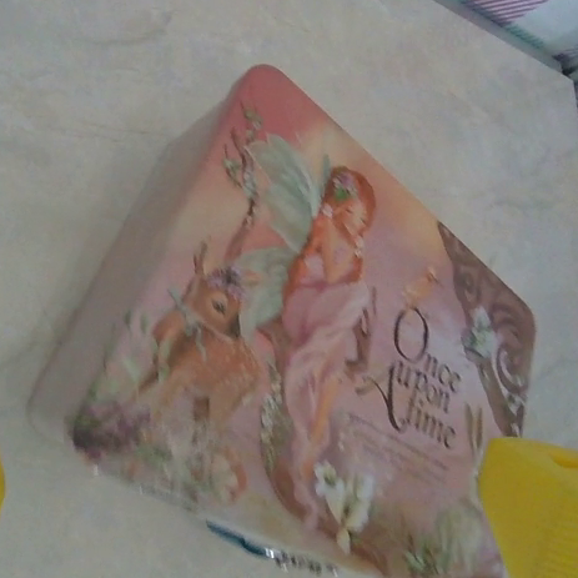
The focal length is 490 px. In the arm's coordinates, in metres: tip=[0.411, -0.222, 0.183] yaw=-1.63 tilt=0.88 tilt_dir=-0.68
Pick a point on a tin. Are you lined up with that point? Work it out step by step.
Tin: at (318, 341)
Spot straight below the gripper: (104, 438)
Offset right in the image ~ 0.090 m
Offset up in the image ~ 0.034 m
Image right, in the arm's axes = (cos(yaw), sin(yaw)) = (cos(-1.63), sin(-1.63)) = (-0.059, -0.998)
Image up, in the arm's axes = (-sin(yaw), cos(yaw)) = (0.998, -0.059)
Move = offset right * image right + offset up * image up = 0.090 * (-0.059, -0.998) + 0.034 * (0.998, -0.059) = (0.029, -0.092) m
Goal = tip + move = (0.411, -0.222) + (0.029, -0.092) = (0.440, -0.314) m
Distance to move = sqrt(0.029**2 + (-0.092)**2) = 0.096 m
Lined up (within 0.02 m)? 0.096 >= 0.02, so no
